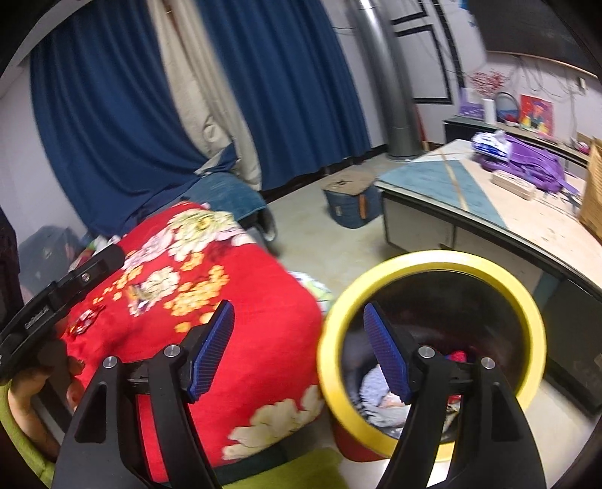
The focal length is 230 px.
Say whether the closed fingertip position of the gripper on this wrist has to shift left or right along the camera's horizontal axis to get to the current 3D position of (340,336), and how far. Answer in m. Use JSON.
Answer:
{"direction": "right", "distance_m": 0.047}

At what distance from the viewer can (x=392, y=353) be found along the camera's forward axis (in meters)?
0.077

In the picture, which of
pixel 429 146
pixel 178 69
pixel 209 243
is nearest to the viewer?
pixel 209 243

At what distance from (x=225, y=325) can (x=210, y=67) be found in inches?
72.12

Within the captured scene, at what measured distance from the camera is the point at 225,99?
4.544 ft

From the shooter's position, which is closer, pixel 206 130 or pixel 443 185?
pixel 443 185

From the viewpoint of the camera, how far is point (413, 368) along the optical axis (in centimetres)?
6.6

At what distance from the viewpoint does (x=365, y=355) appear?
31.9 centimetres

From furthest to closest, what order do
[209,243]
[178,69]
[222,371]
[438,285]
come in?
[178,69] → [209,243] → [438,285] → [222,371]

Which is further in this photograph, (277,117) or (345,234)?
(277,117)

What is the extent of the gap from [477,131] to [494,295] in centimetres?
154.7

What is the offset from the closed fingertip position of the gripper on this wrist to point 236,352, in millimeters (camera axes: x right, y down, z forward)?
(-58, 59, 59)

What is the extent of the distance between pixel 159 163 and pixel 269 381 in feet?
5.852

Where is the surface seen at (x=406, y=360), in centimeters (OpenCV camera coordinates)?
(3.9, 4.1, 7.0)

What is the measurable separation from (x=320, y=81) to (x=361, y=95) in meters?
0.465

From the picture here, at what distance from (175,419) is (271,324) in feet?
0.548

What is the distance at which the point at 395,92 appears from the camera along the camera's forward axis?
5.232 ft

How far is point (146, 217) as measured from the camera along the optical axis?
129.2cm

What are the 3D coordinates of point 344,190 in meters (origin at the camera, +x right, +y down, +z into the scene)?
(0.247, -0.305, 1.207)

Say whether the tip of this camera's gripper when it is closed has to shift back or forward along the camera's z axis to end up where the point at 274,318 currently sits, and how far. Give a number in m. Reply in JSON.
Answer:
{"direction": "forward", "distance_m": 0.082}

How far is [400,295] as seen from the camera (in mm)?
314

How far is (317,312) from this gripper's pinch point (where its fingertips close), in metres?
0.110

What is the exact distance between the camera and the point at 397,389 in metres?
0.067

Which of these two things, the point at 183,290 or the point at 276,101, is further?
the point at 276,101

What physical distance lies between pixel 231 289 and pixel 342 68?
7.067ft

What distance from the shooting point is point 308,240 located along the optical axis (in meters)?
1.349

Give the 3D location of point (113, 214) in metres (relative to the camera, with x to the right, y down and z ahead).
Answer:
(-1.317, -0.231, 1.231)
